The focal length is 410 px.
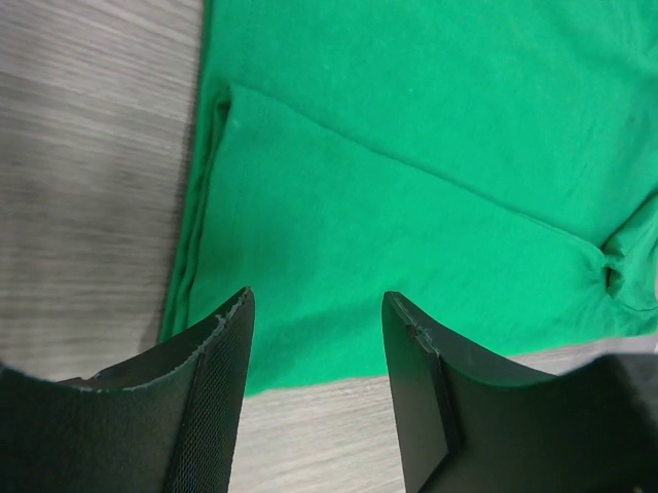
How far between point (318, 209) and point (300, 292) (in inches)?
1.54

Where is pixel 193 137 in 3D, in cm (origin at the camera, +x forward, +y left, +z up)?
(14.4, 4.9, 4.0)

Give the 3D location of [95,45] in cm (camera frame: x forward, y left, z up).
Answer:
(12.1, 7.1, 6.2)

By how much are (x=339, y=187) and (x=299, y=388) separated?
0.101 m

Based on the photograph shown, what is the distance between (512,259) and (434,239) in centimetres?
9.0

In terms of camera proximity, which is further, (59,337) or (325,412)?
(325,412)

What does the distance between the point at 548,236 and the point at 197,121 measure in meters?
0.279

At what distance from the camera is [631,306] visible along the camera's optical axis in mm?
453

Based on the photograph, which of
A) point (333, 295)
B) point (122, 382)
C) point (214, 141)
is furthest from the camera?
point (333, 295)

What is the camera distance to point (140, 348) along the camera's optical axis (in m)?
0.149

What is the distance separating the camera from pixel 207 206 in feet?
0.492

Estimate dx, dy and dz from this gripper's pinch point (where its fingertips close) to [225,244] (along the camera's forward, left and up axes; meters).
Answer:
(0.010, 0.038, 0.020)

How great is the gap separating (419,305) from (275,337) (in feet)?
0.330

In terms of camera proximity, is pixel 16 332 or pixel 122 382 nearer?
pixel 122 382

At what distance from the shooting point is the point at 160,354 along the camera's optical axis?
8.5cm

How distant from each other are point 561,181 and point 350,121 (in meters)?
0.221

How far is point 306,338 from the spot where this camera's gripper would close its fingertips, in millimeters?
52

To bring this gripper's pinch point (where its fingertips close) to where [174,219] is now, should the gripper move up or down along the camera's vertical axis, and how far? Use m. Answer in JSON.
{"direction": "up", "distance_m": 0.029}

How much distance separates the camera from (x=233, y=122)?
0.148 metres

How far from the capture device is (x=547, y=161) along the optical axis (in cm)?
29.8

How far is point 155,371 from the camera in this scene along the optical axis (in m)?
0.074

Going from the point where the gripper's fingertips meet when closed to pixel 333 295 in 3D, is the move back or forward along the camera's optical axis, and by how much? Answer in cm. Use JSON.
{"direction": "forward", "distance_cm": 5.0}

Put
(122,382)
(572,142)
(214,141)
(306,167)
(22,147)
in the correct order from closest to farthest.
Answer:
(122,382)
(22,147)
(214,141)
(306,167)
(572,142)

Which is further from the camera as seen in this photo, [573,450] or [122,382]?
[122,382]

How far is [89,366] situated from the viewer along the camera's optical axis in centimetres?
14.0

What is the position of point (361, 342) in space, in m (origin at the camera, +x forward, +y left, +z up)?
(0.218, -0.017, -0.051)

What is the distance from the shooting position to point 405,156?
0.687 feet
